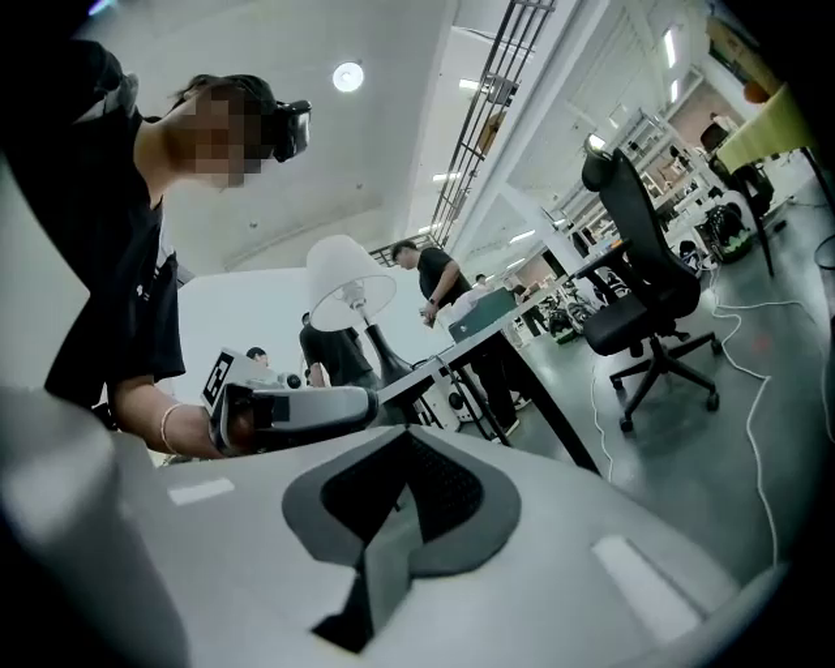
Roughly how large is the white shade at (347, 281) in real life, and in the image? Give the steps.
True size ≈ 18.2 cm
Opposite edges: (308, 285), (392, 278)
Size in pixels = √((392 - 308)² + (285 - 278)²) = 84 px
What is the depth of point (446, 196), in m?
4.121
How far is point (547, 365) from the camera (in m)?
1.917
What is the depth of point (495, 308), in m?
0.564
